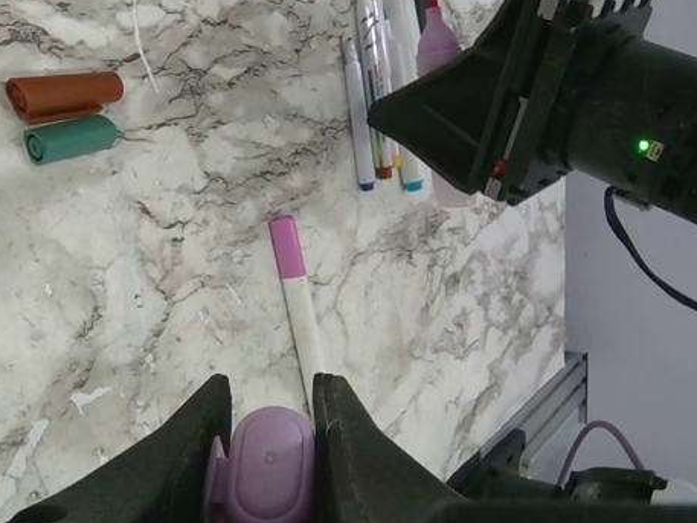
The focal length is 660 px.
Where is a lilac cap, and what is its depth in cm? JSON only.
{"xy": [290, 263], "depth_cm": 32.9}
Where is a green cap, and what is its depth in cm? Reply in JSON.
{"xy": [75, 137], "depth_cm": 22.7}
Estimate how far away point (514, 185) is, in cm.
28.7
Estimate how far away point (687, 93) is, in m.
0.242
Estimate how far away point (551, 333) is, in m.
0.714
